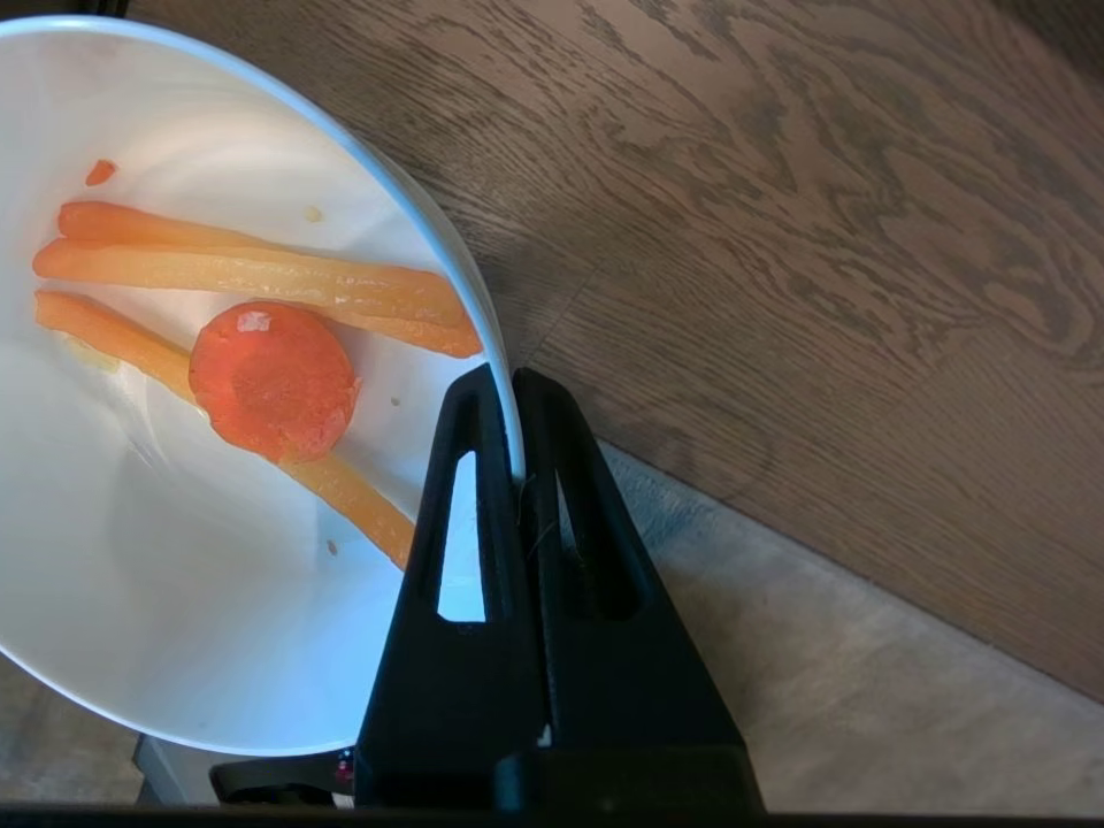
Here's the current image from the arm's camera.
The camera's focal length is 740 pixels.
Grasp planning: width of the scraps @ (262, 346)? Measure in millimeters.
It's about 32 millimeters across.
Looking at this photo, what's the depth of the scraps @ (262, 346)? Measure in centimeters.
Somewhere near 13.5 centimeters.
